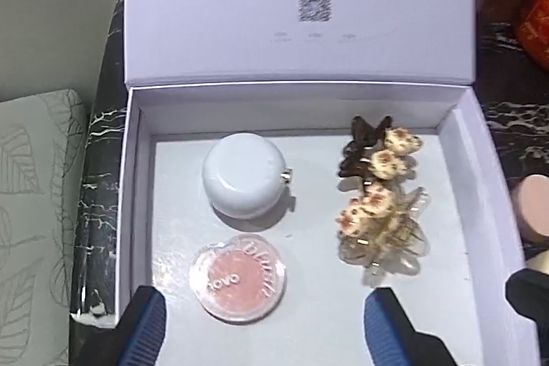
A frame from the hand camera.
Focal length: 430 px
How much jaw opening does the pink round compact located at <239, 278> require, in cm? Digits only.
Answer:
5.6
